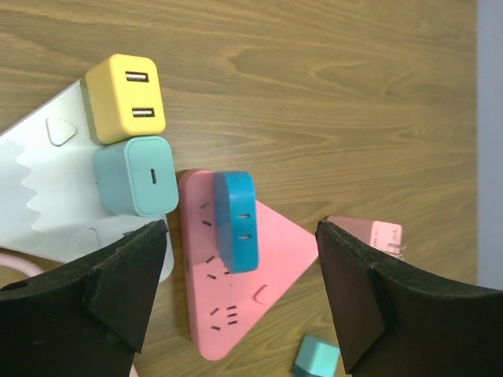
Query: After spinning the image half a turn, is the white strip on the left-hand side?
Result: No
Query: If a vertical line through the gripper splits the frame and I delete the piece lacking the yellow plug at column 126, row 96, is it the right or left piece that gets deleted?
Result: Right
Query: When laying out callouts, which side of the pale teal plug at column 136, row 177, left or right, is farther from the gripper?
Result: Left
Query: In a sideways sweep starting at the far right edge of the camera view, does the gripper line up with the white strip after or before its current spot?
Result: After
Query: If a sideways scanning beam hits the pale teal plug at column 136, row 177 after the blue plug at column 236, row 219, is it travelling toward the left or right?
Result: Left
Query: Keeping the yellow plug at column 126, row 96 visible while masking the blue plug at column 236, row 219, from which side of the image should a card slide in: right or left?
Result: Right
